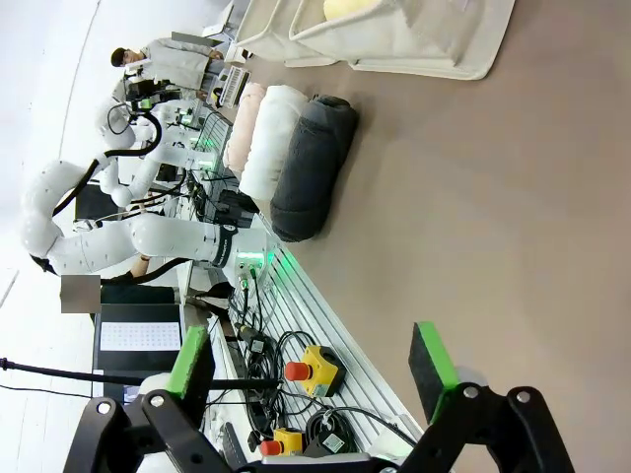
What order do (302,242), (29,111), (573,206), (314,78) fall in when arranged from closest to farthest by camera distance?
(573,206) → (302,242) → (314,78) → (29,111)

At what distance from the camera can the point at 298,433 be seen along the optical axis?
28.17 inches

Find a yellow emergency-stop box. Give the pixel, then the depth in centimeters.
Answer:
(315,364), 64.8 centimeters

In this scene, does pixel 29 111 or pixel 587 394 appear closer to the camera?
pixel 587 394

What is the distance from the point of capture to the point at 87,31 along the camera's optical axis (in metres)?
3.262

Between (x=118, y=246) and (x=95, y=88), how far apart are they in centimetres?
401.5

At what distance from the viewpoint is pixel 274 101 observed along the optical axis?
0.588 metres

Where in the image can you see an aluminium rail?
(325, 315)

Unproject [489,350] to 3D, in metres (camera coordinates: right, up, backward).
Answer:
(0.141, -0.087, -0.261)

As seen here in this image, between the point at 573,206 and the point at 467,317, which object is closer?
the point at 573,206

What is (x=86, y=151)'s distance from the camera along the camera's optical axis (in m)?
3.765

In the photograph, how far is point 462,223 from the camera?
1.009ft

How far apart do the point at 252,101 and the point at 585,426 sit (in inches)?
31.76

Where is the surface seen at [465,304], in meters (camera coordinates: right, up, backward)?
(0.130, -0.053, -0.292)

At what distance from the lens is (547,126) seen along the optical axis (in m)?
0.237

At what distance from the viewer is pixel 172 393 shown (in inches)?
3.93

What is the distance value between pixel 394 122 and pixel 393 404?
0.418m

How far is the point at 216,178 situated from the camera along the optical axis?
200.0cm

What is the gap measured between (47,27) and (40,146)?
1.586m
